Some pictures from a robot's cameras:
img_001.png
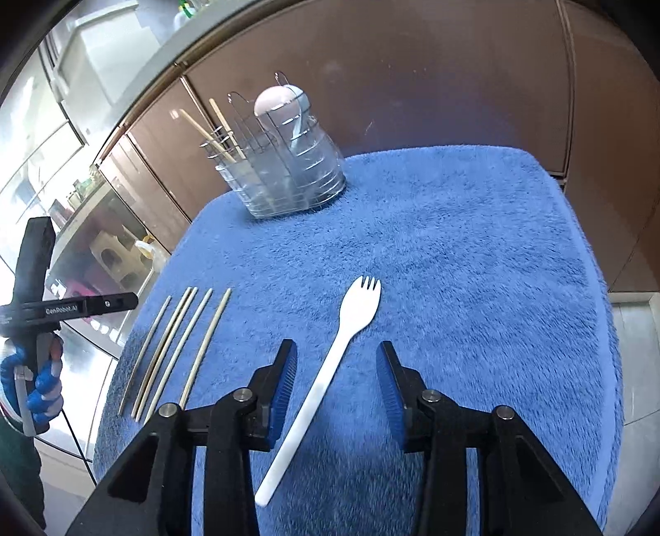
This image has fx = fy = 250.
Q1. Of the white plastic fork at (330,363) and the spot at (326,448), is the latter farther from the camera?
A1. No

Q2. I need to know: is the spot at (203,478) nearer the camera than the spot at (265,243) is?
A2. Yes

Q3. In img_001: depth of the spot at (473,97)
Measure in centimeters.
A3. 22.8 centimeters

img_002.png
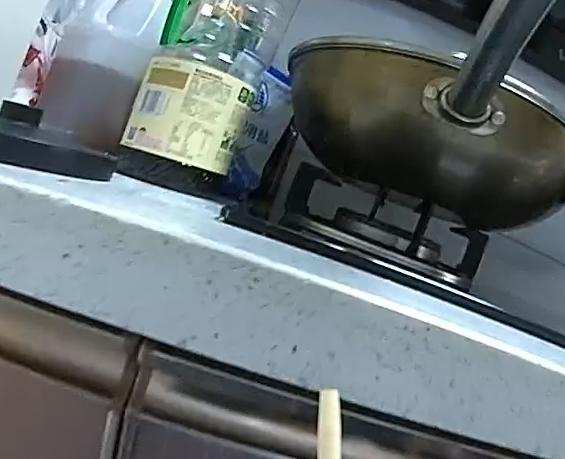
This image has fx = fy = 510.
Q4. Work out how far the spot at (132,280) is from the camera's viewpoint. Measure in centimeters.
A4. 19.5 centimeters

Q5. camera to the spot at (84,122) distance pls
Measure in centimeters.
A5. 47.5 centimeters

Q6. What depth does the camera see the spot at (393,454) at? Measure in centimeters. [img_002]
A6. 20.7 centimeters

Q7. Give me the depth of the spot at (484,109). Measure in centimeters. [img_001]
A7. 23.5 centimeters

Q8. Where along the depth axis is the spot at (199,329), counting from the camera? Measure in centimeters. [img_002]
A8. 19.6 centimeters

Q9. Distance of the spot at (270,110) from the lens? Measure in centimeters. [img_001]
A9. 19.5 centimeters

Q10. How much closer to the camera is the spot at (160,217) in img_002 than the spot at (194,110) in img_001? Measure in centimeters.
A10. 11.0 centimeters

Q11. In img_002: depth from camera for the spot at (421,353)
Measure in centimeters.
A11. 19.6 centimeters

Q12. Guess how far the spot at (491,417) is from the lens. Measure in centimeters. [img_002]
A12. 19.8 centimeters

